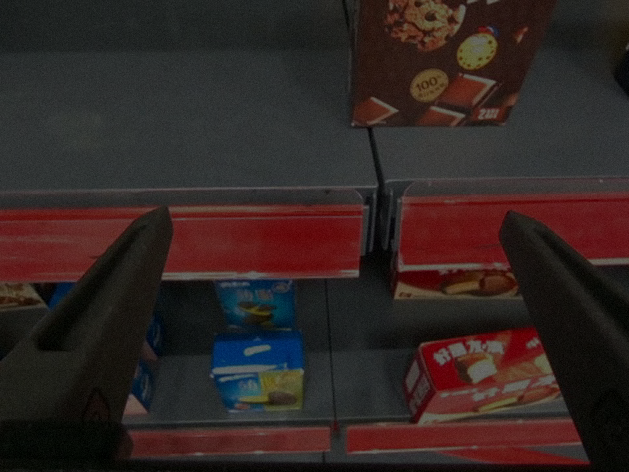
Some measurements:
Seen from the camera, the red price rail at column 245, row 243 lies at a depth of 228 mm.
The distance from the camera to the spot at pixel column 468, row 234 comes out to 231 mm.
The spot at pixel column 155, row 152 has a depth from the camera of 233 mm.
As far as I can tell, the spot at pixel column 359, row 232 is 226 mm from the camera.
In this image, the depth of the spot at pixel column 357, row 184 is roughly 218 mm.
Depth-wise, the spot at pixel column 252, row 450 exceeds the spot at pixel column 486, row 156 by 329 mm.
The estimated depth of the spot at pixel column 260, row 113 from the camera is 255 mm.
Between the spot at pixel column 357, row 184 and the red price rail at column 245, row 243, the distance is 66 mm.
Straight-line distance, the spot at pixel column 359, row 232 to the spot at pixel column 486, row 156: 80 mm.
